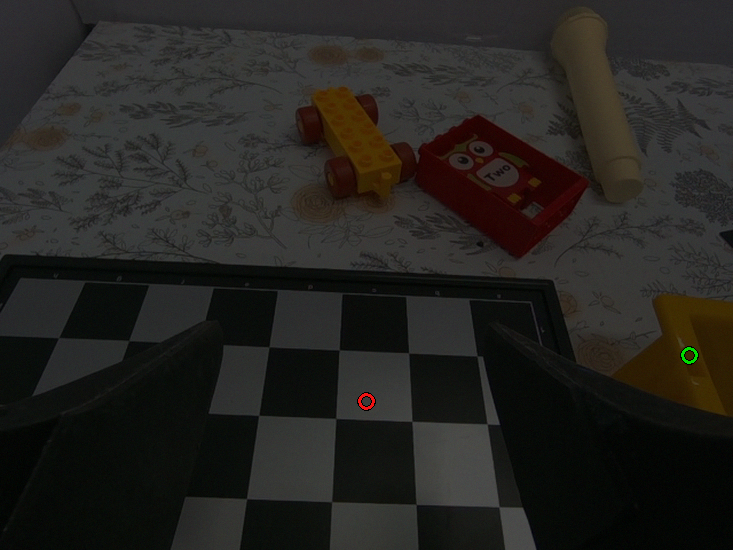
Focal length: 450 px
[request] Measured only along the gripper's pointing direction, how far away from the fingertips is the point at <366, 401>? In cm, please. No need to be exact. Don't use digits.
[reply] One centimetre.
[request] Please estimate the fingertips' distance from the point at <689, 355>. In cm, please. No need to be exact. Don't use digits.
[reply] Thirteen centimetres.
